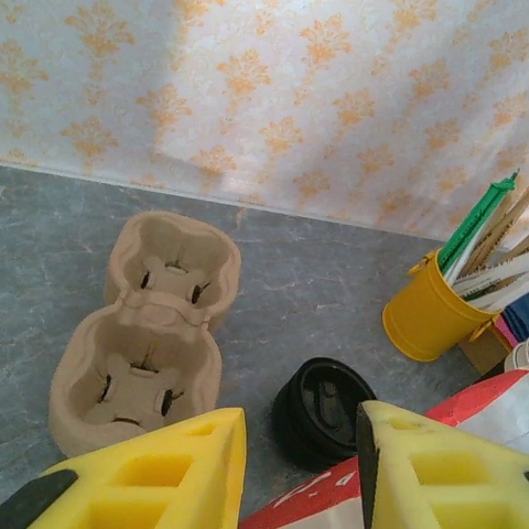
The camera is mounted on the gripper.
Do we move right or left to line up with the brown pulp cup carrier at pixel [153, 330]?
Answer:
My answer: left.
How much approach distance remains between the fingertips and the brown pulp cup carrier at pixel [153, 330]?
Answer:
The brown pulp cup carrier at pixel [153, 330]: 0.202 meters.
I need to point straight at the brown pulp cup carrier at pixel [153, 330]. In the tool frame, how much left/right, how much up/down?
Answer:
The sideways and vertical offset from the gripper's axis to the brown pulp cup carrier at pixel [153, 330] is 0.112 meters left and 0.114 meters down.
